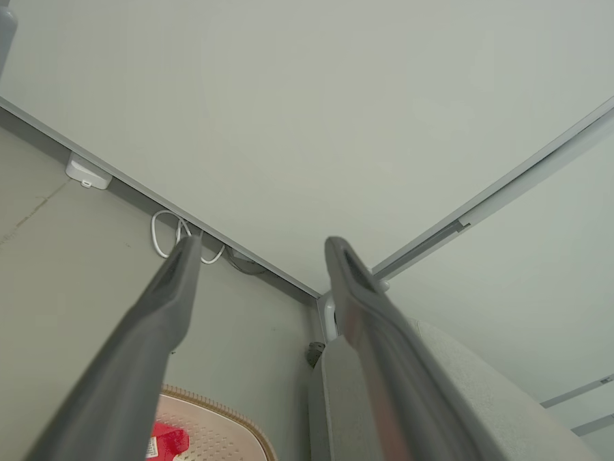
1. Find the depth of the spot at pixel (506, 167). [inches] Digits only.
31
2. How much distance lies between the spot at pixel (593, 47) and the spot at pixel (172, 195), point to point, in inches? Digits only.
35
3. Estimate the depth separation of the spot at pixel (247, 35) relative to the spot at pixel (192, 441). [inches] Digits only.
3
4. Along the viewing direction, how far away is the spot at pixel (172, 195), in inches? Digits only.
30
